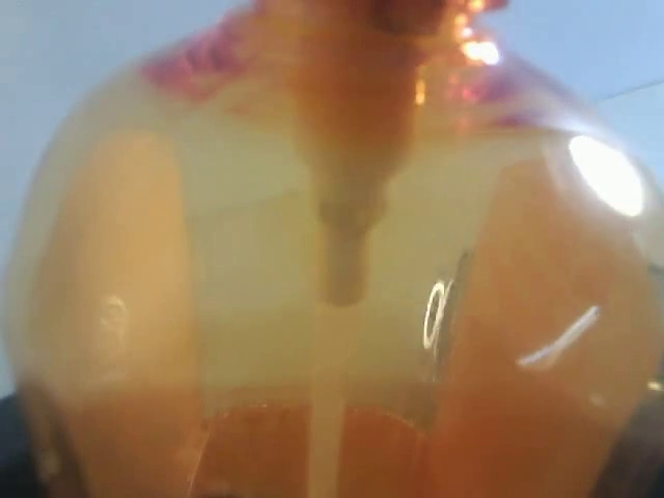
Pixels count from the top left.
Query: What's the depth of the point at 23,87 in this frame?
(1) 0.164 metres
(2) 0.354 metres
Result: 2
Query: What's the depth of the point at 85,82 in this frame?
(1) 0.670 metres
(2) 2.146 metres
(3) 1.199 metres
(4) 0.375 metres
Result: 4
Query: What's the depth of the point at 27,150 in this frame?
(1) 0.186 metres
(2) 0.375 metres
Result: 2
Query: What's the depth of the point at 626,75 in this frame?
(1) 0.304 metres
(2) 0.652 metres
Result: 2
Query: What's the depth of the point at 56,22 in this frame?
(1) 0.346 metres
(2) 0.159 metres
(3) 0.235 metres
(4) 0.510 metres
Result: 1
Query: What's the depth of the point at 134,48 in this frame?
(1) 0.145 metres
(2) 0.235 metres
(3) 0.382 metres
(4) 0.619 metres
Result: 3
Query: Camera-to-point at 618,83 range?
(1) 0.652 metres
(2) 1.407 metres
Result: 1
